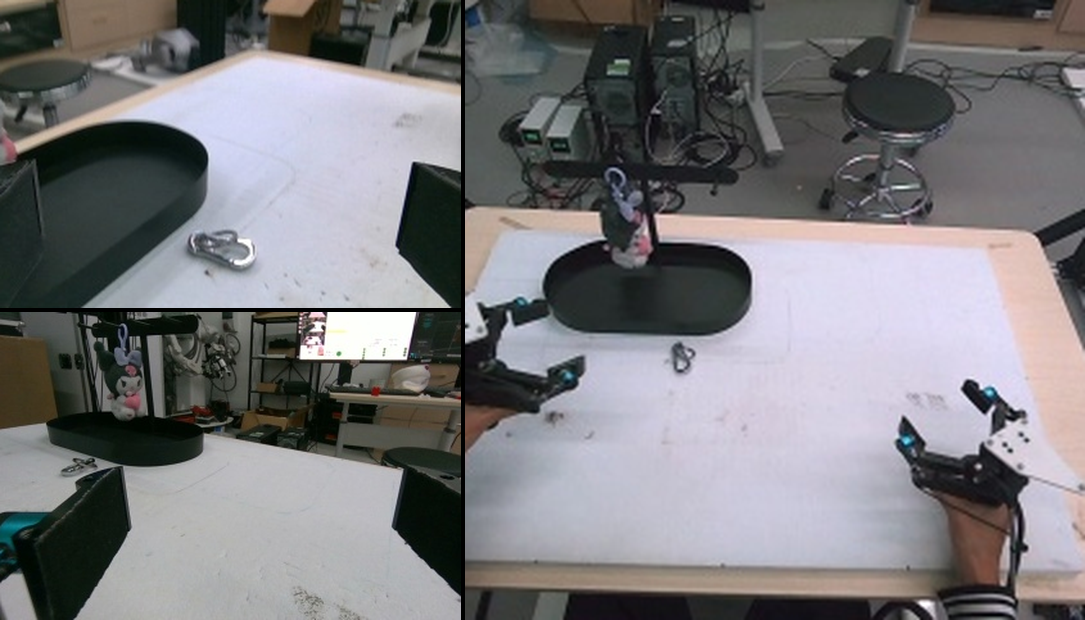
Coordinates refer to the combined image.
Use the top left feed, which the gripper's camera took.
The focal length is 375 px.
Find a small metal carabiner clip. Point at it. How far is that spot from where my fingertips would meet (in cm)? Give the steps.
Where the fingertips would meet: pixel (214, 179), depth ≈ 11.4 cm
Small metal carabiner clip: pixel (222, 250), depth ≈ 26.2 cm
Forward = object depth − fingertip depth = 26.2 − 11.4 = 14.8 cm
Right of the fingertips ≈ 1.8 cm
Down from the fingertips ≈ 6.0 cm
Distance = √(forward² + right² + down²) = √(14.8² + 1.8² + 6.0²) = 16.1 cm
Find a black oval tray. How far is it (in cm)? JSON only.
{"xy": [102, 190], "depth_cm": 33.4}
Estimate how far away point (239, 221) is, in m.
0.298
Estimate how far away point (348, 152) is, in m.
0.389
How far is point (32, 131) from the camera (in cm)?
183.9
